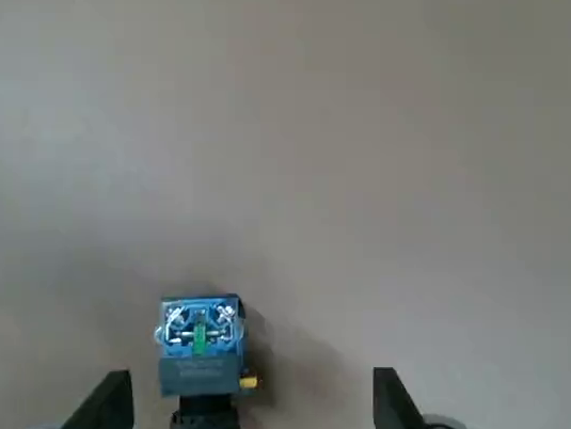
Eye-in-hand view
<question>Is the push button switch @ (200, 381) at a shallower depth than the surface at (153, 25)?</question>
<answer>Yes</answer>
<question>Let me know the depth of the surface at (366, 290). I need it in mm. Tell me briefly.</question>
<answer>In this image, the depth of the surface at (366, 290) is roughly 193 mm.</answer>
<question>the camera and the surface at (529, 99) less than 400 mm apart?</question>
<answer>Yes</answer>
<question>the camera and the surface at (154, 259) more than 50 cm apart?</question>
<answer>No</answer>
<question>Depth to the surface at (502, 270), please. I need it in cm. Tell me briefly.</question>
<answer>From the viewpoint of this photo, the surface at (502, 270) is 19.6 cm away.</answer>
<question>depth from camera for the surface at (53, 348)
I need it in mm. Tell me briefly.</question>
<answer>In camera coordinates, the surface at (53, 348) has a depth of 185 mm.</answer>
